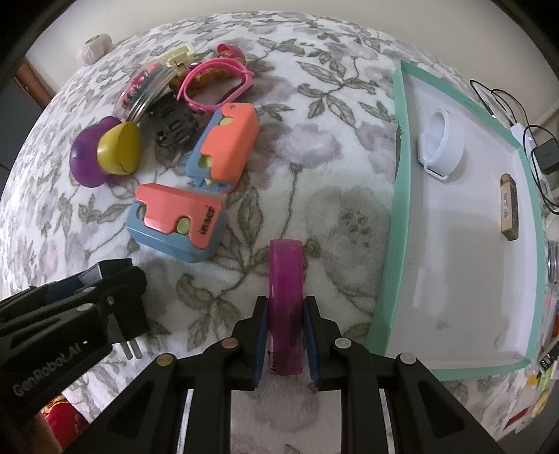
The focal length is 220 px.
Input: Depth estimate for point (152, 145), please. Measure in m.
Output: 0.153m
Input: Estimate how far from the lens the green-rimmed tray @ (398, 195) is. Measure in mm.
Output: 130mm
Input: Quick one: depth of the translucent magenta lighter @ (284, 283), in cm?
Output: 12.0cm
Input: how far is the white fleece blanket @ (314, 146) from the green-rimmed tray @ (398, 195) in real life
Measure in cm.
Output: 7.1cm
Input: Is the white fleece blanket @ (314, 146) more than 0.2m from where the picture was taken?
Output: Nope
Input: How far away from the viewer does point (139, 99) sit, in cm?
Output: 11.9cm
